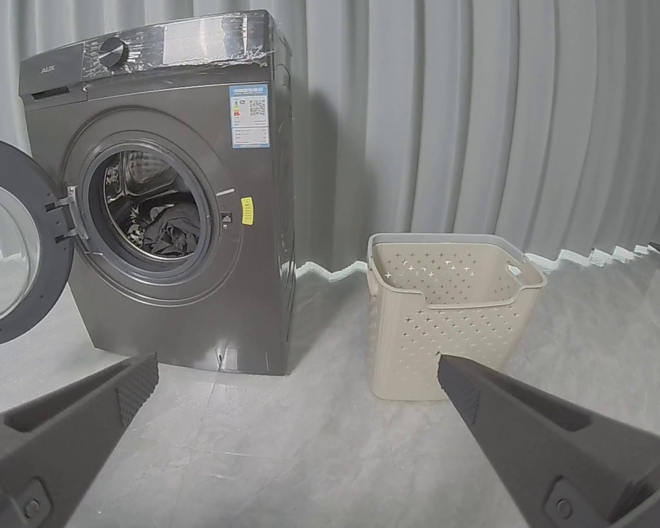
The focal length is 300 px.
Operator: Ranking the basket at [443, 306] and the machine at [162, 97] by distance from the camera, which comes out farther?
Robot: The basket.
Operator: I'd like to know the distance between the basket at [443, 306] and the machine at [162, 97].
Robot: 66.3 centimeters.
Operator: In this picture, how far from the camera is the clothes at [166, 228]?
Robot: 71.6 centimeters.
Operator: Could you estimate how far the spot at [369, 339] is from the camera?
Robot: 80.3 centimeters.
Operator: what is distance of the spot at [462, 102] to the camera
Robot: 95.7 centimeters.
